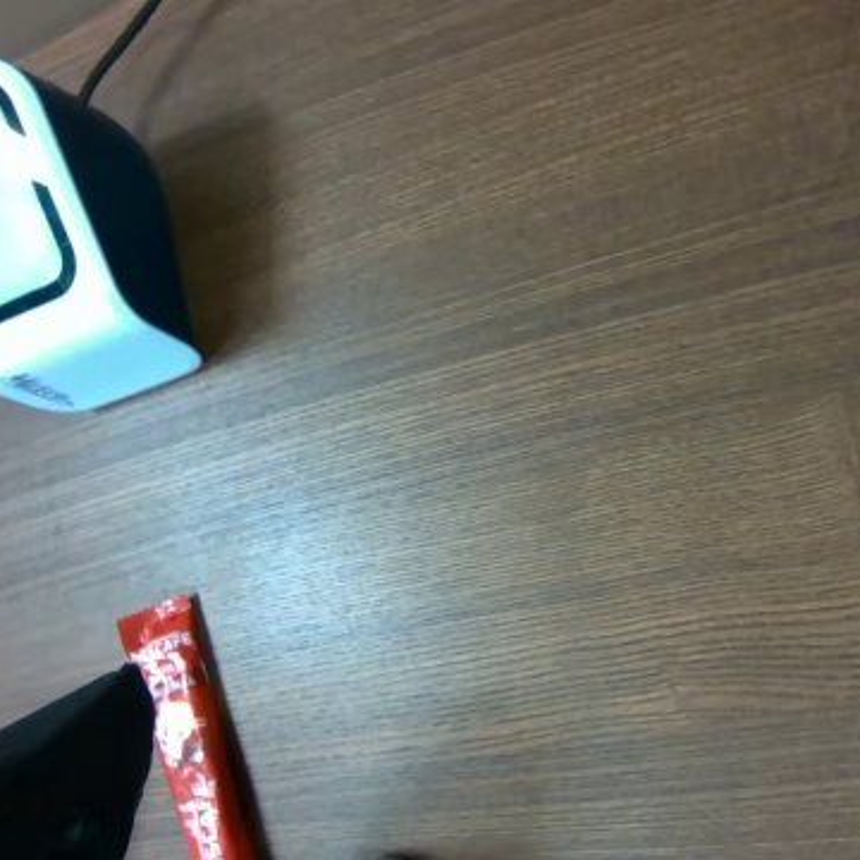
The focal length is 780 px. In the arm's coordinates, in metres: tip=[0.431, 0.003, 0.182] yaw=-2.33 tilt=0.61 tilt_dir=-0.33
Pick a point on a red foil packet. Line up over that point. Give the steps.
Red foil packet: pixel (158, 631)
Going straight down, the gripper lands at: (674, 586)
Offset right in the image ≈ -0.222 m
Offset up in the image ≈ -0.027 m
Image right, in the arm's axes = (cos(yaw), sin(yaw)) = (cos(-2.33), sin(-2.33)) = (-0.688, -0.725)
Image up, in the arm's axes = (-sin(yaw), cos(yaw)) = (0.725, -0.688)
Move = offset right · image right + offset up · image up = -0.222 · (-0.688, -0.725) + (-0.027) · (0.725, -0.688) = (0.133, 0.180) m
New position = tip + move = (0.431, 0.003) + (0.133, 0.180) = (0.564, 0.183) m
Length of the move = √(0.133² + 0.180²) = 0.224 m
Lined up already (within 0.02 m)? 0.224 ≥ 0.02, so no
